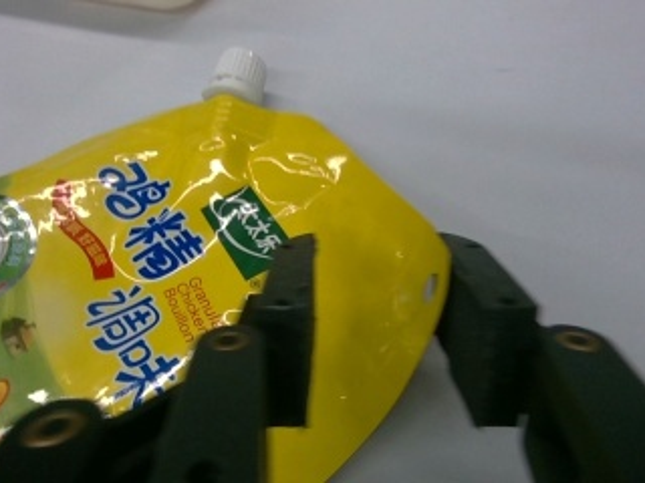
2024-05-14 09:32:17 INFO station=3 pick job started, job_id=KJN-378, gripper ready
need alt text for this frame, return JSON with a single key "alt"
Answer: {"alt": "Dark gripper fingers around the corner of a yellow pouch with a white cap on a pale surface"}
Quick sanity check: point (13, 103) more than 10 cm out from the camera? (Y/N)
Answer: Y.
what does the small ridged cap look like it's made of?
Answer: It looks like white plastic.
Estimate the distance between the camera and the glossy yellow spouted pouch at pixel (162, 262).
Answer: Around 14.1 cm.
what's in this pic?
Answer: A wrist-camera view of black gripper jaws at one end of a shiny yellow seasoning pouch with Chinese lettering, lying on a whitish surface.
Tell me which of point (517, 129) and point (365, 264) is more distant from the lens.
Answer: Point (517, 129).
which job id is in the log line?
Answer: Job ID KJN-378
